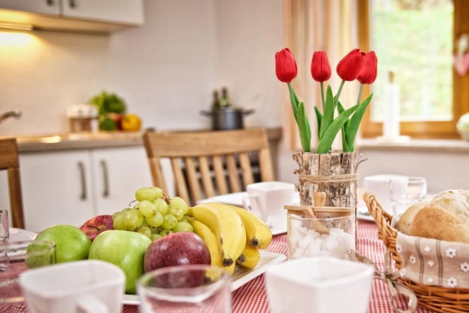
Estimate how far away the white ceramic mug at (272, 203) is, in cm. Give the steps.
Opposite edges: (242, 202), (295, 202)
True size ≈ 11.7 cm
Size in the image = 295 − 242 = 53 px
Focal length ≈ 530 px
Depth = focal length × true size / size in the image = 530 × 11.7 / 53 = 117.0 cm
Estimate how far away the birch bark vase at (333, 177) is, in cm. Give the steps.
Opposite edges: (293, 159), (365, 159)
True size ≈ 13.4 cm
Size in the image = 365 − 293 = 72 px
Depth = focal length × true size / size in the image = 530 × 13.4 / 72 = 98.6 cm
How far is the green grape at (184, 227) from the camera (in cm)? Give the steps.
Opposite edges: (173, 228), (193, 228)
True size ≈ 3.2 cm
Size in the image = 193 − 173 = 20 px
Depth = focal length × true size / size in the image = 530 × 3.2 / 20 = 84.8 cm
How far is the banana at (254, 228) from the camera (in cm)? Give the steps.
Opposite edges: (242, 208), (261, 249)
True size ≈ 7.4 cm
Size in the image = √((261 − 242)² + (249 − 208)²) = 45 px
Depth = focal length × true size / size in the image = 530 × 7.4 / 45 = 87.2 cm
